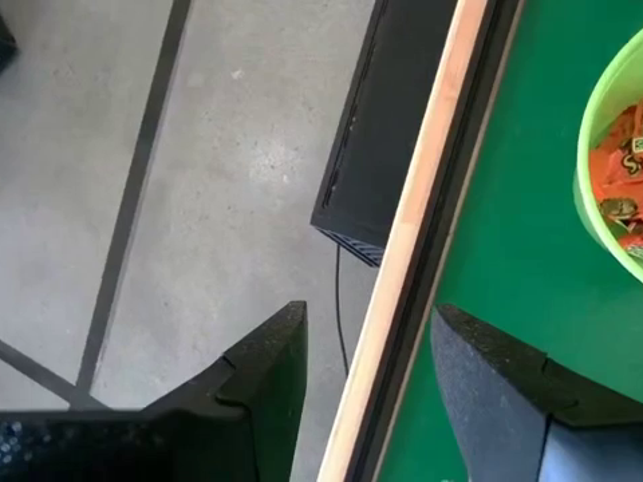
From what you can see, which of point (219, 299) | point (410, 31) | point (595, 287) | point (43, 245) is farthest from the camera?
point (43, 245)

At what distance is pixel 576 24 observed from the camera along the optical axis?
299mm

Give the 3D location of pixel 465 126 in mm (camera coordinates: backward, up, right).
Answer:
(-318, 85, 106)

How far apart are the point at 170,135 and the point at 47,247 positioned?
69.8 centimetres

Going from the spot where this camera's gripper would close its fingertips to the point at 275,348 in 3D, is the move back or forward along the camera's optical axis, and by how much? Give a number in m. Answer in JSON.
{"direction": "back", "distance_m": 0.031}

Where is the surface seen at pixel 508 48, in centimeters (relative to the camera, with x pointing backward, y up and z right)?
(-31.5, 14.1, 13.7)

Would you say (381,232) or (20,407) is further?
(20,407)

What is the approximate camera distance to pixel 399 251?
1.097ft

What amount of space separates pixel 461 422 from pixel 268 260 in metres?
1.253

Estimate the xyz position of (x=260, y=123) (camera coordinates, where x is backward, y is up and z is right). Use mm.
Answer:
(-1345, 361, -187)

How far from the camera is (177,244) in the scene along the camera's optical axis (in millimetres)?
1453

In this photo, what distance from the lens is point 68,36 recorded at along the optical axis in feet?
5.436

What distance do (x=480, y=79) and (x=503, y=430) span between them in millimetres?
299

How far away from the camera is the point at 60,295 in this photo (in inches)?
65.03

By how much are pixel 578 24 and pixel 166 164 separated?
1375 mm

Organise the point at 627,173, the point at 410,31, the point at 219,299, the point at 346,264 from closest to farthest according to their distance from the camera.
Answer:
the point at 627,173, the point at 410,31, the point at 346,264, the point at 219,299

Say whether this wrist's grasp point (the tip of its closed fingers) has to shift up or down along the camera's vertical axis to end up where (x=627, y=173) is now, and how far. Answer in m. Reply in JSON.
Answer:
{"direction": "up", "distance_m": 0.059}

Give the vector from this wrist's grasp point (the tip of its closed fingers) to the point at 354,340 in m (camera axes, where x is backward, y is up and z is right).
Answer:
(-1.107, -0.260, 0.080)

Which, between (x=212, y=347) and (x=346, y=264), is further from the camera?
(x=212, y=347)

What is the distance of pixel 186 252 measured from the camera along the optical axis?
1.438 meters

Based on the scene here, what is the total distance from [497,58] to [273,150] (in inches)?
41.64

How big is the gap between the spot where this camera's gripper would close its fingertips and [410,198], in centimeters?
23.8

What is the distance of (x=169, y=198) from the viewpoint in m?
1.469

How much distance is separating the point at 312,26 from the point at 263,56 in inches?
7.03

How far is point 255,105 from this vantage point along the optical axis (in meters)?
1.352

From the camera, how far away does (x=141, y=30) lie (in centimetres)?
153.0

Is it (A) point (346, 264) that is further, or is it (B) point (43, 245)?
(B) point (43, 245)
